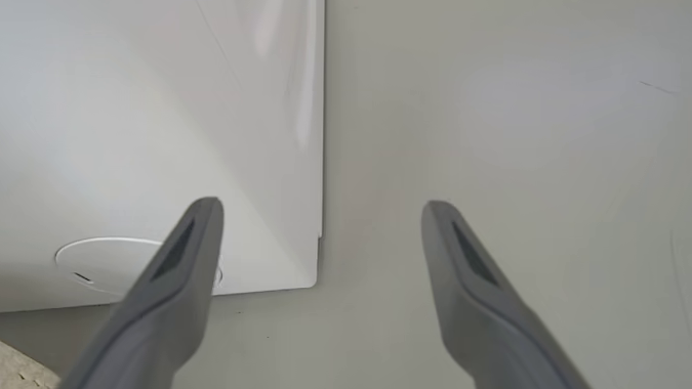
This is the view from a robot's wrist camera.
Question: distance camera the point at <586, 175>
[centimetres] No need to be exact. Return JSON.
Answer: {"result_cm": 38}

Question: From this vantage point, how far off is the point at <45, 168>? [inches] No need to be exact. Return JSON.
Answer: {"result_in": 9}

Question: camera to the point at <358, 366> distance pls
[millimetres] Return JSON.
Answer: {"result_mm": 346}

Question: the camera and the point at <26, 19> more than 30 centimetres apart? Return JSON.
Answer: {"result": false}

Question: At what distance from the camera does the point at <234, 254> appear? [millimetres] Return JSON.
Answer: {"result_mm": 295}

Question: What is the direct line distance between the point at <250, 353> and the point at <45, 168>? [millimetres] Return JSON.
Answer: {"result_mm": 205}

